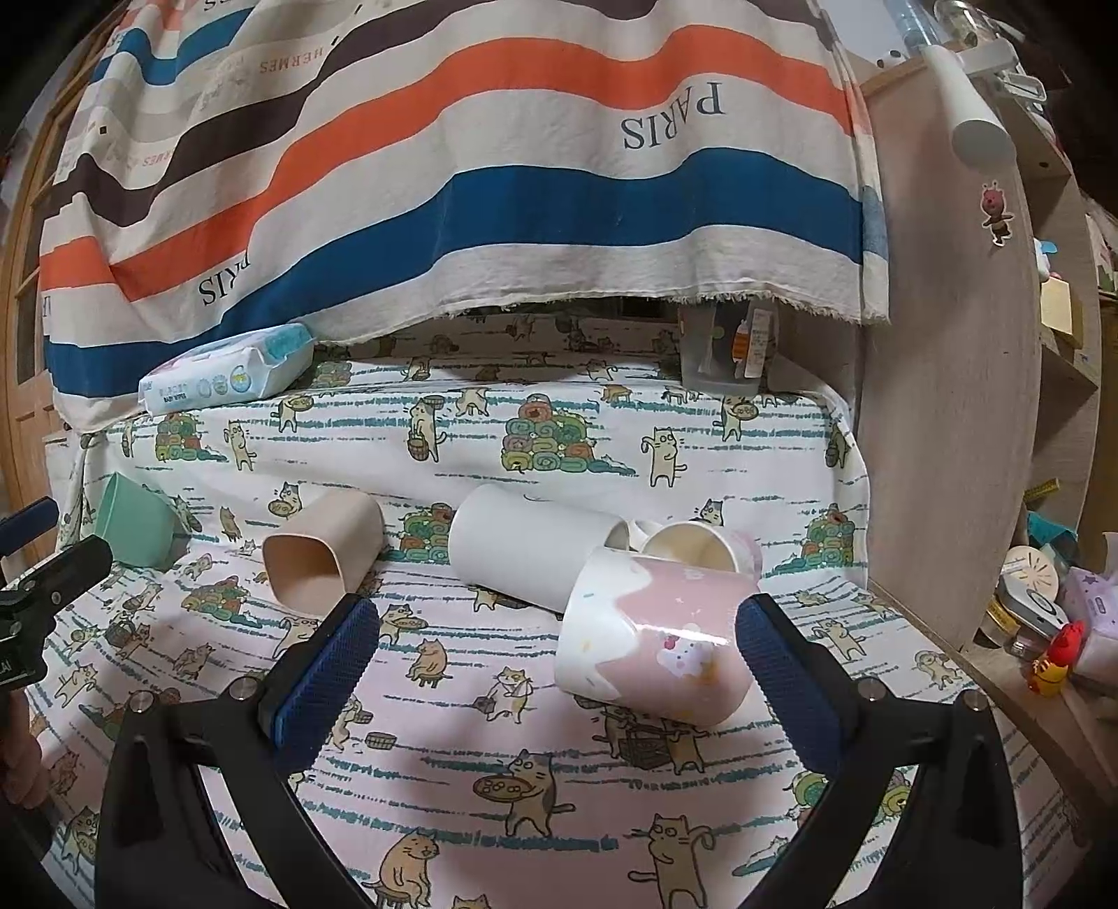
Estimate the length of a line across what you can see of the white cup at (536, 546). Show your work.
Real span ≈ 7.2 cm
Edge pixels: (523, 600), (547, 501)
Span in pixels = √((547 − 523)² + (600 − 501)²) = 102 px
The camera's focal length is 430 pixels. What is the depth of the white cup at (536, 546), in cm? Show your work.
Depth = focal length × real span / span in pixels = 430 × 7.2 / 102 = 30.4 cm
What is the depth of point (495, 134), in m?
0.252
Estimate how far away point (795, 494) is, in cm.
37.7
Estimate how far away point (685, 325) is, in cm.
34.8
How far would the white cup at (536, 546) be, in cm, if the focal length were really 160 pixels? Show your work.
Depth = focal length × real span / span in pixels = 160 × 7.2 / 102 = 11.3 cm
